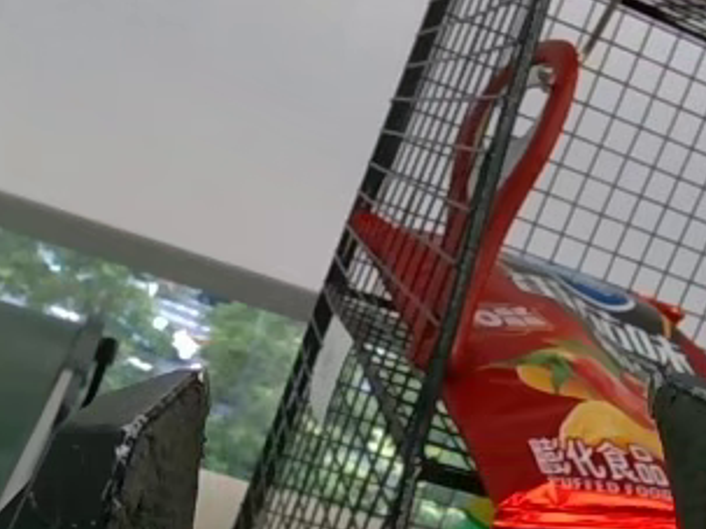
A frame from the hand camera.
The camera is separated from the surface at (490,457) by 0.192 m.
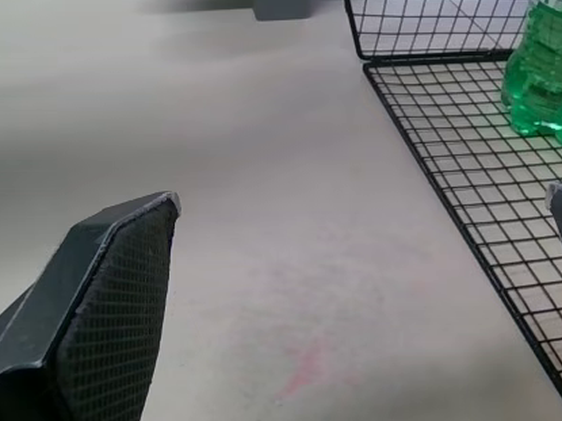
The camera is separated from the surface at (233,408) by 0.173 m.
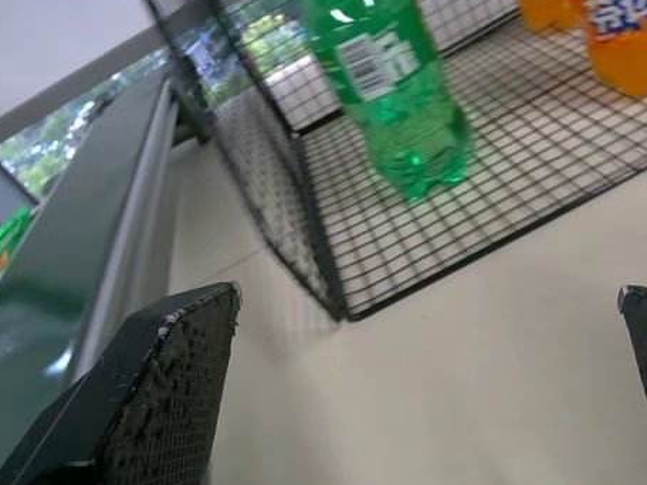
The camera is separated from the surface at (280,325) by 0.277 m.
